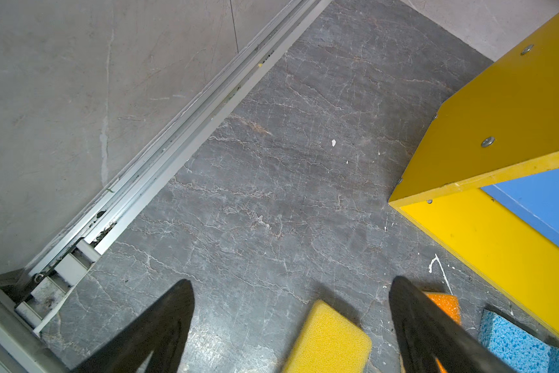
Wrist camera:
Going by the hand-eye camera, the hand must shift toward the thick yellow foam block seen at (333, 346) down.
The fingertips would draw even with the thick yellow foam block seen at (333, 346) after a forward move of 6.9cm.
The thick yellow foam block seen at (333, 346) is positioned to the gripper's right.
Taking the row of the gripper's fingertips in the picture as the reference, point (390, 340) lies below it.
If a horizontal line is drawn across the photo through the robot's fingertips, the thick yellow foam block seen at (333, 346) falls below it.
